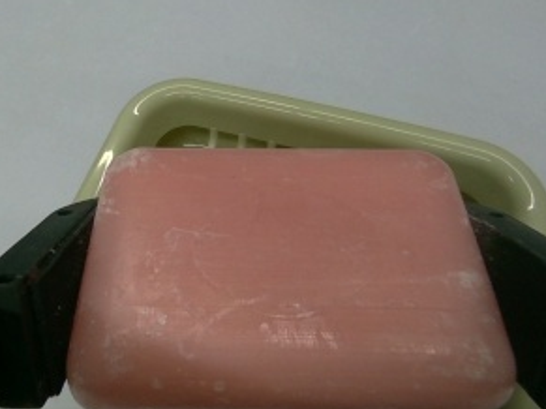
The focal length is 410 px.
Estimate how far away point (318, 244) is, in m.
0.07
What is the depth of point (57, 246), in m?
0.07
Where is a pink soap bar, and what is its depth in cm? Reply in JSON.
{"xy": [288, 295], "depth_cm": 6.9}
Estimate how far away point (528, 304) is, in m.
0.07
